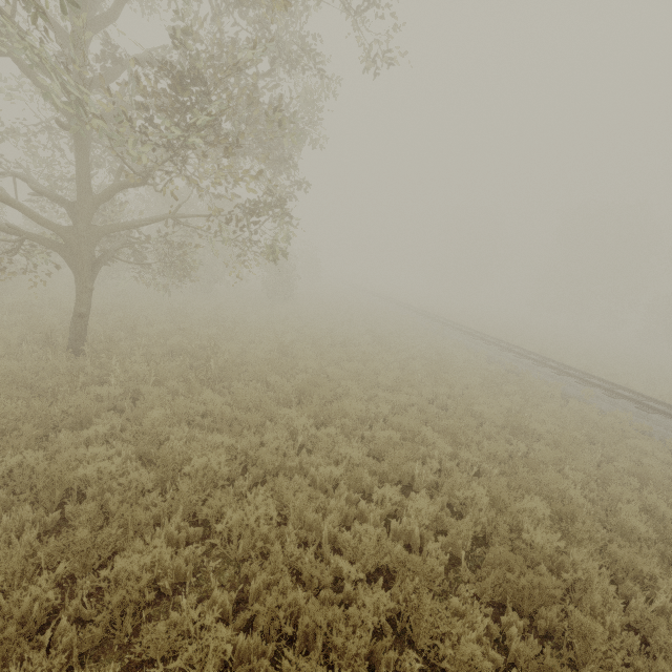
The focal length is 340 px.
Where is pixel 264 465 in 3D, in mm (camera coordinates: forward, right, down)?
(5891, -1261, 2273)

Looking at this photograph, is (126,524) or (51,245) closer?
(126,524)

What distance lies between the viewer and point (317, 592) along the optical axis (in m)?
4.04

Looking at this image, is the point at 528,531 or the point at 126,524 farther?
the point at 528,531

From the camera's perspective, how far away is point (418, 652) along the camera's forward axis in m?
3.75

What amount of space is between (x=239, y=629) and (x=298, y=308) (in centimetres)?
1952

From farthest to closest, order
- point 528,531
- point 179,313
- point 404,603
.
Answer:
point 179,313 → point 528,531 → point 404,603

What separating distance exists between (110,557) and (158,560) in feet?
2.49

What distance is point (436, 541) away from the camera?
5.38 m

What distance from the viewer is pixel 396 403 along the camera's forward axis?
9.81 m

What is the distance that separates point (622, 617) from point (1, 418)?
959cm

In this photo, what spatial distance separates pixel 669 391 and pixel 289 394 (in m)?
21.1

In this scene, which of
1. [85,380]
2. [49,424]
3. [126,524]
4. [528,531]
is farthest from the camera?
[85,380]

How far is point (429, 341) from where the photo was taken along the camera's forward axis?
2034cm

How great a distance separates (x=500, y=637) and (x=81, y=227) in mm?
11288

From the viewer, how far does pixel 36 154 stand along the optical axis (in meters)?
10.0

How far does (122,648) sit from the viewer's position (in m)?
3.29

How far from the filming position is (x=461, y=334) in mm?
22531

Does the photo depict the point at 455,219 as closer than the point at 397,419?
No

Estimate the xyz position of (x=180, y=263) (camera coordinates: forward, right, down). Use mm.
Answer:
(10875, -5047, -2362)

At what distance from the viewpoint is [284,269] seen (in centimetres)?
2228
